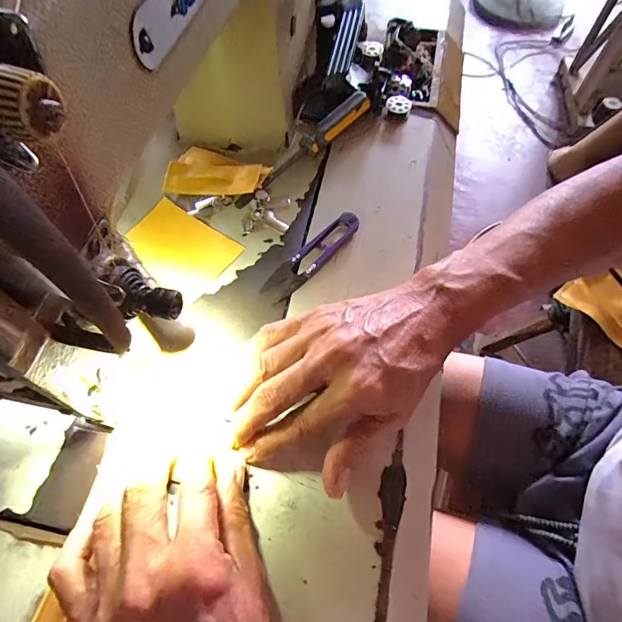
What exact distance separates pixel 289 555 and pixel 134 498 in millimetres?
95

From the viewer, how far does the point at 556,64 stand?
5.839 ft

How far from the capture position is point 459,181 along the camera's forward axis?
1421 mm

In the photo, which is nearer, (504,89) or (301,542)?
(301,542)

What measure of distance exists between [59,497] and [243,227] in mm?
228

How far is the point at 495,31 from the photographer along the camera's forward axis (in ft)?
6.092

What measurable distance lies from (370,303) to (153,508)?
6.38 inches

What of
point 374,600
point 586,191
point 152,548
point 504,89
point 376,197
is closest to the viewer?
point 152,548

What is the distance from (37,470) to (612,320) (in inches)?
29.63

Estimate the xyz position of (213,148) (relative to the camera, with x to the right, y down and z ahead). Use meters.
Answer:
(-0.094, -0.157, 0.379)

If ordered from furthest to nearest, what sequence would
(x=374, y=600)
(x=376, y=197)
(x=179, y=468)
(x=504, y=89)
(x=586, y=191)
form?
(x=504, y=89) → (x=376, y=197) → (x=586, y=191) → (x=179, y=468) → (x=374, y=600)

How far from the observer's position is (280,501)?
23.7 cm

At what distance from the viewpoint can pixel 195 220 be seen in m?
0.336

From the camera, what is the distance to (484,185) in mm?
1422

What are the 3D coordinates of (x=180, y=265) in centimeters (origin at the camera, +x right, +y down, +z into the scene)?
(-10.4, -3.6, 31.3)

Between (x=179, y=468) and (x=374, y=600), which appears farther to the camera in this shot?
(x=179, y=468)

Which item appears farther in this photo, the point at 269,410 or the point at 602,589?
the point at 602,589

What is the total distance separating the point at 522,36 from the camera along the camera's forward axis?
1878 millimetres

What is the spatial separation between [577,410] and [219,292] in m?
0.366

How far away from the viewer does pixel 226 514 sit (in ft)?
0.698

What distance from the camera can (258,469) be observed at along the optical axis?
0.801 ft

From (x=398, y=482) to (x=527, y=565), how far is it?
213mm

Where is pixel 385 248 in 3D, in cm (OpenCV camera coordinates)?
(6.2, -5.2, 33.0)
